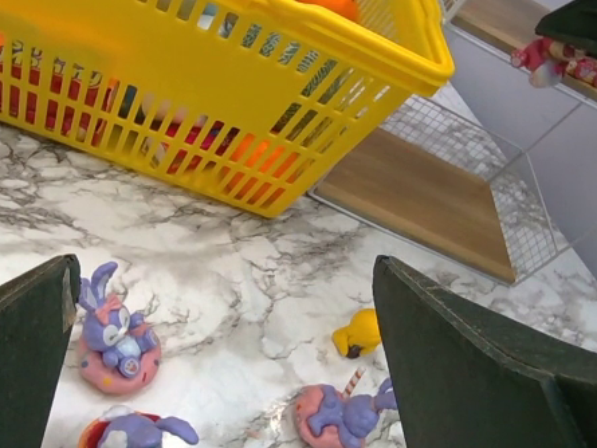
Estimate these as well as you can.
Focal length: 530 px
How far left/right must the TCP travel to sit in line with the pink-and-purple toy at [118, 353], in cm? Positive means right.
-8.4

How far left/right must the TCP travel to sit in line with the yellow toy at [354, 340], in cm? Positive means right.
10.4

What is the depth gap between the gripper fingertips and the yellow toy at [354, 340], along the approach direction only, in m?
0.127

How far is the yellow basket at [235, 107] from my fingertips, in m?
0.299

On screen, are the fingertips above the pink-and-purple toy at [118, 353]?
yes

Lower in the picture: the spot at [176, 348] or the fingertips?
the spot at [176, 348]

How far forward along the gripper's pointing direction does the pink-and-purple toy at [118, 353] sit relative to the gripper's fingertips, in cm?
7.5

